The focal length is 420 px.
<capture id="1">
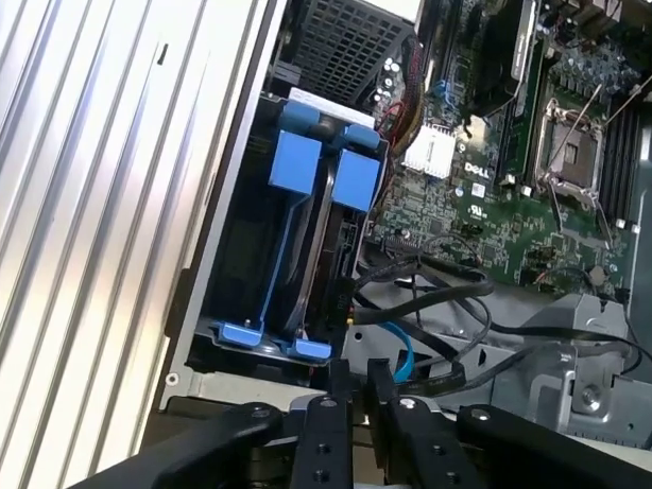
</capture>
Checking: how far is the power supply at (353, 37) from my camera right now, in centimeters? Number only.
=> 23
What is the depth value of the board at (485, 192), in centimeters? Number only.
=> 38
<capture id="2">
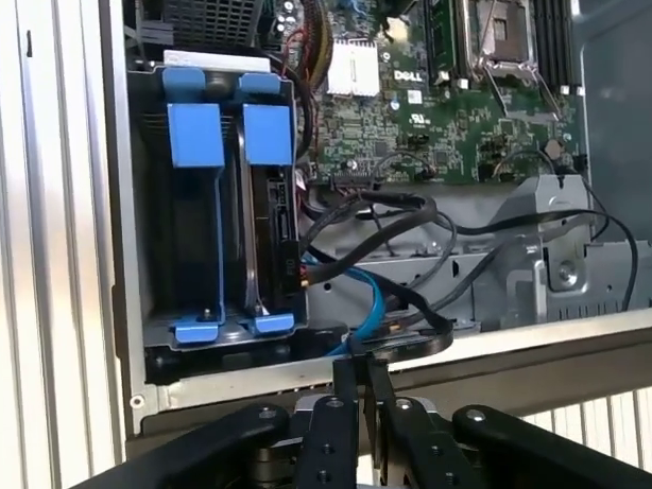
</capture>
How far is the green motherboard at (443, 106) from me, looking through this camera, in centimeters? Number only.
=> 37
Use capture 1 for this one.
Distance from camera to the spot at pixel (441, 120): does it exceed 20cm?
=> Yes.
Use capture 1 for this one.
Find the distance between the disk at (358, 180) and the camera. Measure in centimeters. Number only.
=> 20
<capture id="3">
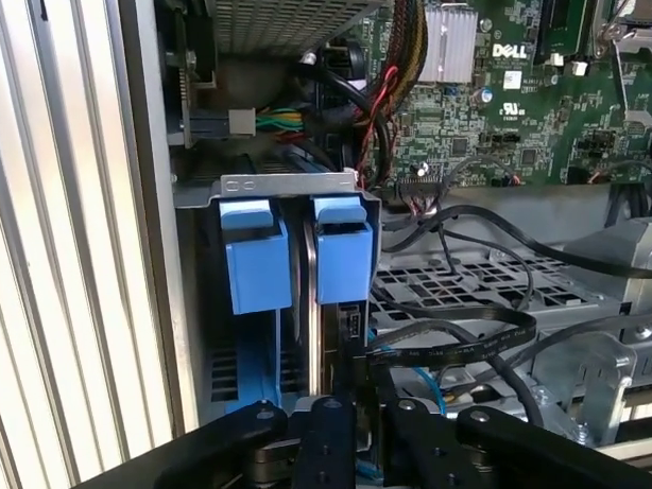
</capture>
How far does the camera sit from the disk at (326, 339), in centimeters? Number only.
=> 16
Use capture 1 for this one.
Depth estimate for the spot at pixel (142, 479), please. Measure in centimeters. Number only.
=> 7
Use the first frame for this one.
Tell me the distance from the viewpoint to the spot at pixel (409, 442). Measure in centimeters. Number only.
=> 9
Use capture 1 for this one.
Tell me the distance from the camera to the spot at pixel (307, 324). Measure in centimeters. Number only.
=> 19
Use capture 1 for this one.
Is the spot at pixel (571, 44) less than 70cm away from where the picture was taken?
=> Yes.
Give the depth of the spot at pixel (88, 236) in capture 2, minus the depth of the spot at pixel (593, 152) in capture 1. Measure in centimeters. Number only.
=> -12
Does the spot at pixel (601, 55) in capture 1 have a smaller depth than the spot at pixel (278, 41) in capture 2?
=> No.
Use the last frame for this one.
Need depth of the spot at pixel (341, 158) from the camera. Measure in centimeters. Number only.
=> 23
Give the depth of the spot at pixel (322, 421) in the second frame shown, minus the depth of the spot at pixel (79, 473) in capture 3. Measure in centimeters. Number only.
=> -21
